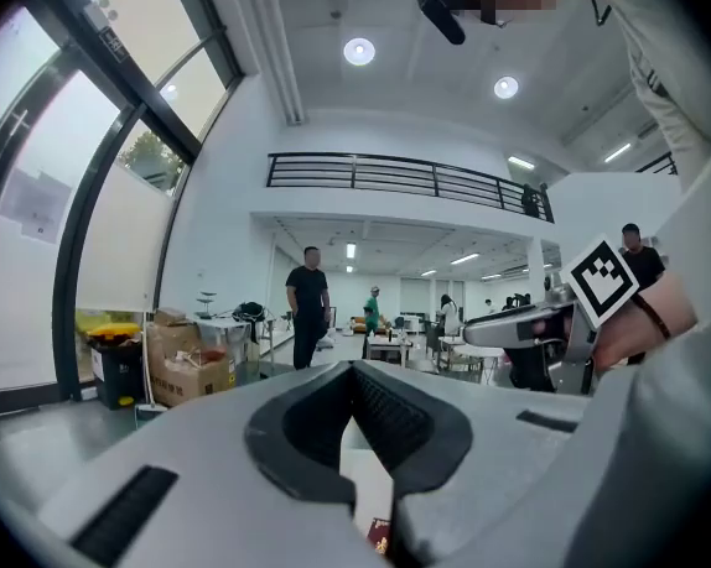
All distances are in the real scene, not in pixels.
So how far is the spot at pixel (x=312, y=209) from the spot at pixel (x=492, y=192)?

approx 360.2 centimeters

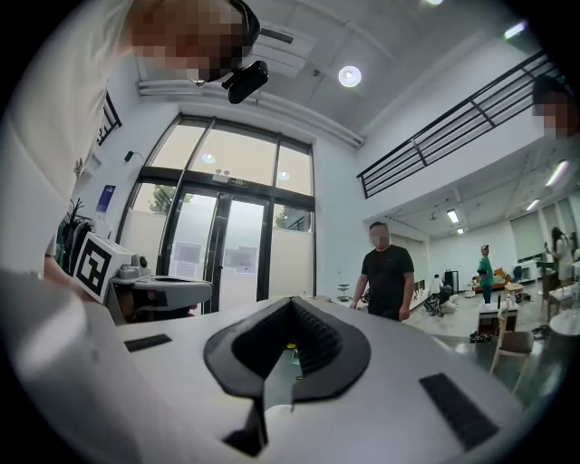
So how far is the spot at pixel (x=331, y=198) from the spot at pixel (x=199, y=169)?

approx 274.7 centimeters

